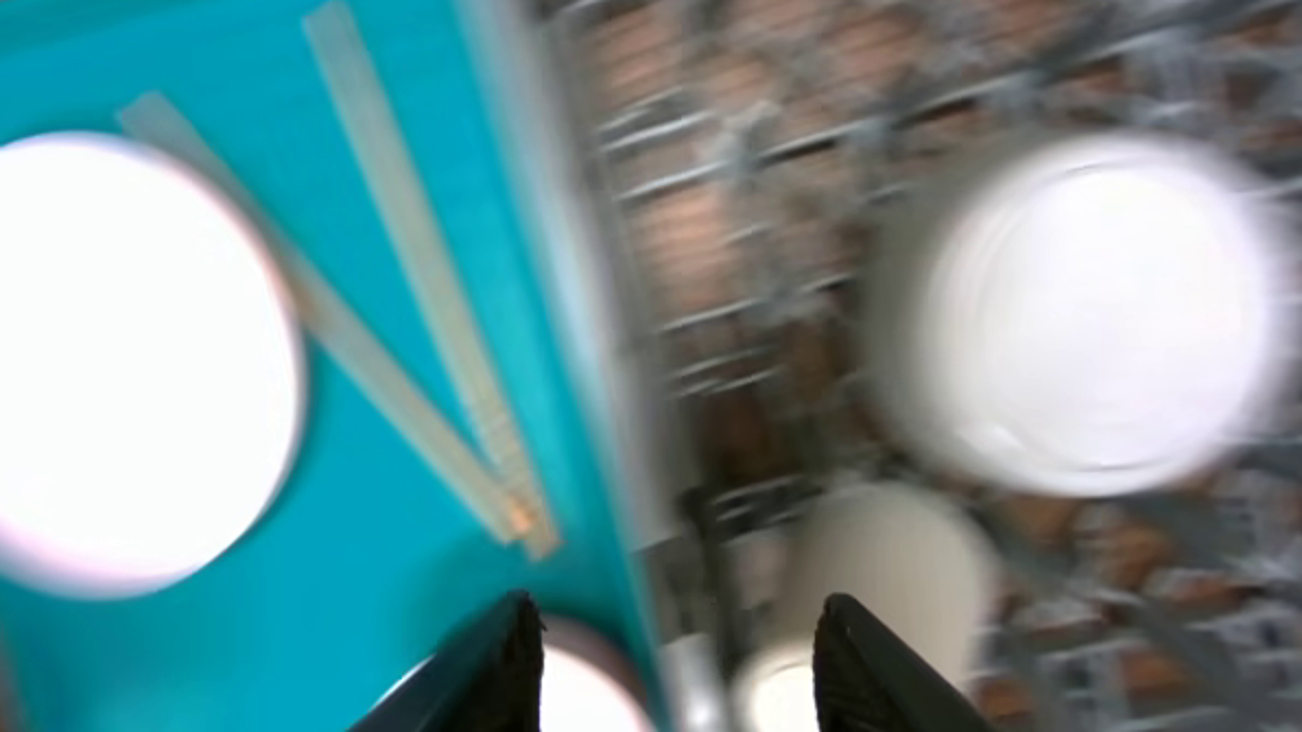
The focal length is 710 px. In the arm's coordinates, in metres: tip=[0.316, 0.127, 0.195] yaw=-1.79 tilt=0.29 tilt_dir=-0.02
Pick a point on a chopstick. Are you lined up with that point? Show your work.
Chopstick: at (154, 123)
Where the gripper would land: (706, 388)
Offset right in the picture ~ -0.235 m
Offset up in the picture ~ 0.107 m
Picture right, in the arm's axes = (cos(yaw), sin(yaw)) = (cos(-1.79), sin(-1.79)) = (-0.217, -0.976)
Picture up, in the arm's axes = (-sin(yaw), cos(yaw)) = (0.976, -0.217)
Move = offset right * picture right + offset up * picture up = -0.235 * (-0.217, -0.976) + 0.107 * (0.976, -0.217) = (0.155, 0.206) m
Target = tip + move = (0.316, 0.127) + (0.155, 0.206) = (0.471, 0.333) m
Distance to move = sqrt(0.155**2 + 0.206**2) = 0.258 m
Lined up (within 0.02 m)? 0.258 >= 0.02, so no
